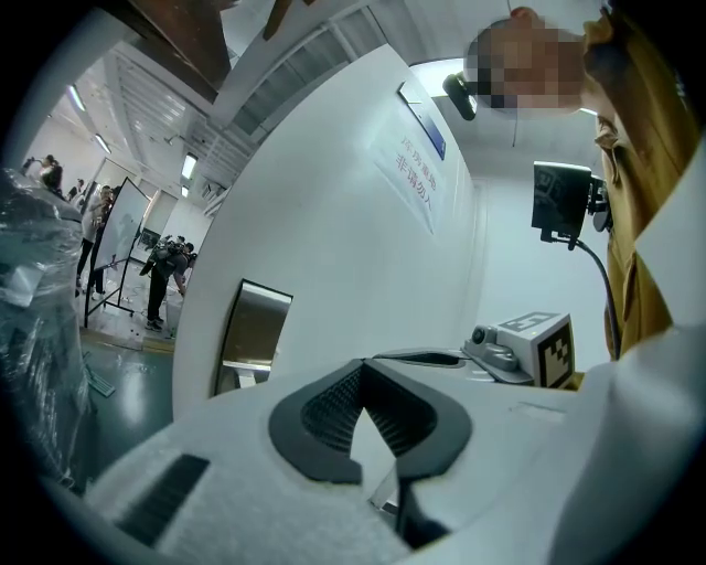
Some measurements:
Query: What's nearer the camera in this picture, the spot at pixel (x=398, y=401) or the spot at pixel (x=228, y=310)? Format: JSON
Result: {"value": "spot at pixel (x=398, y=401)"}
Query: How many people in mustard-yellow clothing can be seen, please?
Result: There is one person in mustard-yellow clothing.
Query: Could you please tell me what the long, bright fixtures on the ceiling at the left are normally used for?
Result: They are lights, normally used to illuminate a room.
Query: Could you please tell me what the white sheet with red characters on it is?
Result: It is a sign with red Chinese writing, fixed to a white wall or door.
